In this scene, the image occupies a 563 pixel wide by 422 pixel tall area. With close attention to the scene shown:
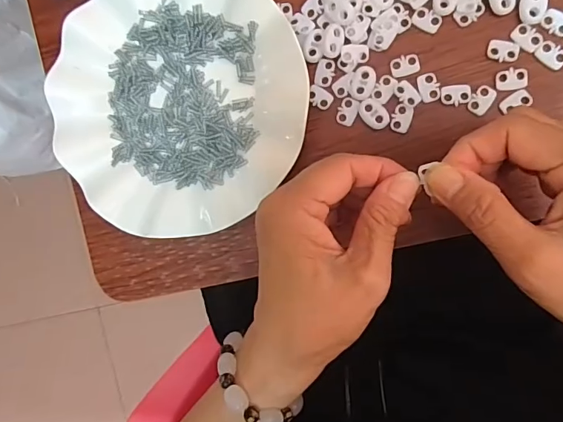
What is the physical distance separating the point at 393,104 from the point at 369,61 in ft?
0.112

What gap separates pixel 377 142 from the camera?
29.4 centimetres

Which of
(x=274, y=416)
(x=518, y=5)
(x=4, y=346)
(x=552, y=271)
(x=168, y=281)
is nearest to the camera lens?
(x=552, y=271)

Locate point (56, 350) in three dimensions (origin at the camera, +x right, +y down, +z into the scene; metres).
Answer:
(-0.861, 0.528, 1.720)

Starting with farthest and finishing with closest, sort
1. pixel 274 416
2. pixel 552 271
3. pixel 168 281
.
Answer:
pixel 168 281, pixel 274 416, pixel 552 271

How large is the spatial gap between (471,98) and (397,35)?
0.064 m

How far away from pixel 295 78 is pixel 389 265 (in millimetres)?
140

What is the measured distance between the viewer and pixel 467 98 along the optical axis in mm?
281

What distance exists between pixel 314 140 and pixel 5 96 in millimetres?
524

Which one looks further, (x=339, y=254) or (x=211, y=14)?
(x=211, y=14)

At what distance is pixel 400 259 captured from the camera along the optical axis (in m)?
0.350

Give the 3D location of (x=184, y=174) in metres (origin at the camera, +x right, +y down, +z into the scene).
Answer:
(-0.070, -0.027, 0.316)

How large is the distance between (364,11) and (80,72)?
208 mm

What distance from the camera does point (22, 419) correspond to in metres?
1.629

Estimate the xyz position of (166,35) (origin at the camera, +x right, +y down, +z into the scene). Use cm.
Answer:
(-8.3, -12.6, 30.7)

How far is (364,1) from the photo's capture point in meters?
0.282

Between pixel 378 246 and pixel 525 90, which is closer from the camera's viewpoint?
pixel 378 246

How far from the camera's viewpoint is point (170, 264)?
341 mm

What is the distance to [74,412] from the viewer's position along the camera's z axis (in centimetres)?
172.2

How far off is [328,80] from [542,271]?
0.582 feet

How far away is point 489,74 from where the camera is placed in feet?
0.905

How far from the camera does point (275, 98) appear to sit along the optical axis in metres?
0.295

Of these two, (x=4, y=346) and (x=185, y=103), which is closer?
(x=185, y=103)
